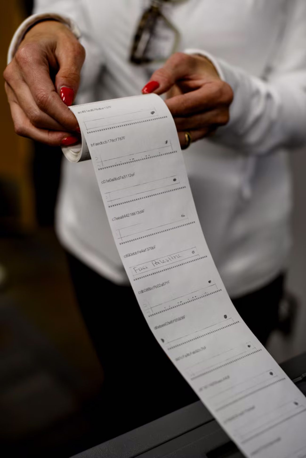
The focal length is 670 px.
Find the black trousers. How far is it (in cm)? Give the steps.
Position in the image: (141, 351)
Endpoints: (100, 360), (276, 318)
Size in pixels = sqrt((276 - 100)^2 + (360 - 318)^2) = 181 px
True size ≈ 28.1 cm
Depth = focal length * true size / size in pixels = 670 * 28.1 / 181 = 104.0 cm
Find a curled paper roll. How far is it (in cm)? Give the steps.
Position in the image: (77, 151)
Endpoints: (64, 156), (87, 146)
Size in pixels = sqrt((87 - 64)^2 + (156 - 146)^2) = 25 px
True size ≈ 2.9 cm
Depth = focal length * true size / size in pixels = 670 * 2.9 / 25 = 77.7 cm
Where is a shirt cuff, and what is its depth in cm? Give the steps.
Position in the image: (32, 23)
Endpoints: (11, 41), (69, 17)
Size in pixels = sqrt((69 - 11)^2 + (41 - 17)^2) = 63 px
True size ≈ 8.4 cm
Depth = focal length * true size / size in pixels = 670 * 8.4 / 63 = 89.3 cm
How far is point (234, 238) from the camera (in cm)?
115.3
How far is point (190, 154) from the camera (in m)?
1.095
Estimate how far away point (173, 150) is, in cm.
78.0
